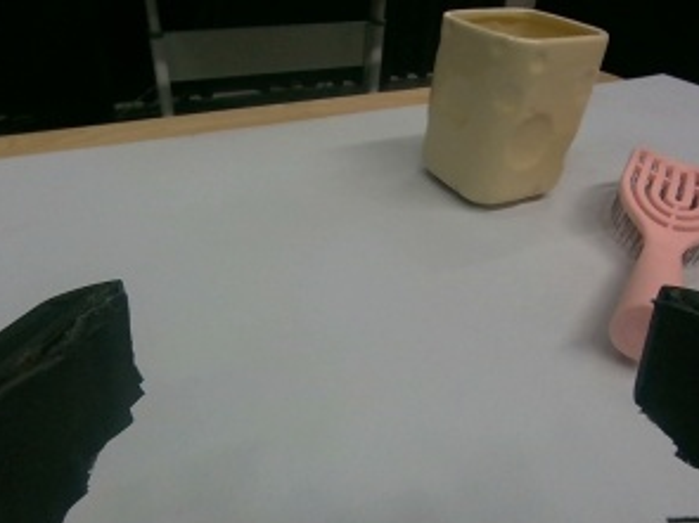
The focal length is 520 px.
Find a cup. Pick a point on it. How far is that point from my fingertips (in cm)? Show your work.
Where the fingertips would meet: at (380, 318), depth ≈ 11.4 cm
Cup: at (520, 55), depth ≈ 29.0 cm
Ahead = object depth − fingertip depth = 29.0 − 11.4 = 17.6 cm
Right of the fingertips ≈ 9.5 cm
Down from the fingertips ≈ -13.8 cm
Straight-line distance = √(ahead² + right² + down²) = √(17.6² + 9.5² + (-13.8)²) = 24.3 cm
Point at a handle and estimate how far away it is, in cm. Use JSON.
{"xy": [659, 263], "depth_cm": 26.7}
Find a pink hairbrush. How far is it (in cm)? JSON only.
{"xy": [681, 207], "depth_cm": 31.5}
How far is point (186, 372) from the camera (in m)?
0.230
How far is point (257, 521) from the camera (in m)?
0.179
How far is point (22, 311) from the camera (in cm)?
25.6
